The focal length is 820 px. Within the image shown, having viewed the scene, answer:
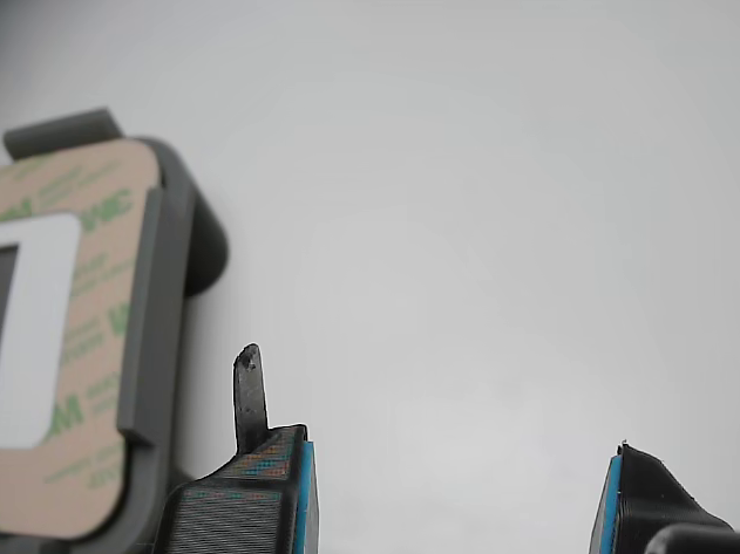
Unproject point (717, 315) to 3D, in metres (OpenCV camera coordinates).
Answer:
(0.112, 0.012, 0.240)

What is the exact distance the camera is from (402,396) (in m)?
0.25

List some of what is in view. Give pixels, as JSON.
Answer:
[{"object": "film", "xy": [82, 348]}]

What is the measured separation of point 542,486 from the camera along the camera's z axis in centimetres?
22.6

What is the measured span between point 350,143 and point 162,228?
9.0 cm

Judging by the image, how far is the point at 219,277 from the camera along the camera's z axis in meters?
0.28

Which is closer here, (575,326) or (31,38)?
(575,326)

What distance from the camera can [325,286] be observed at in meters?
0.27

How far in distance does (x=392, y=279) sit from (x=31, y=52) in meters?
0.24

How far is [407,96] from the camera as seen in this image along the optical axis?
0.30m

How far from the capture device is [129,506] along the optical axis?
202 millimetres

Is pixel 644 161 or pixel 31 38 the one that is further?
pixel 31 38

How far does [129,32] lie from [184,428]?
0.659 feet

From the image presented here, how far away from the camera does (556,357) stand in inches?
9.61

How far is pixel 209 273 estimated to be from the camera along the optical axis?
0.914 feet

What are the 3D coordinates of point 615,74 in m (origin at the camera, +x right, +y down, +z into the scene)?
(0.094, -0.079, 0.290)

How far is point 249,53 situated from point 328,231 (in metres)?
0.10
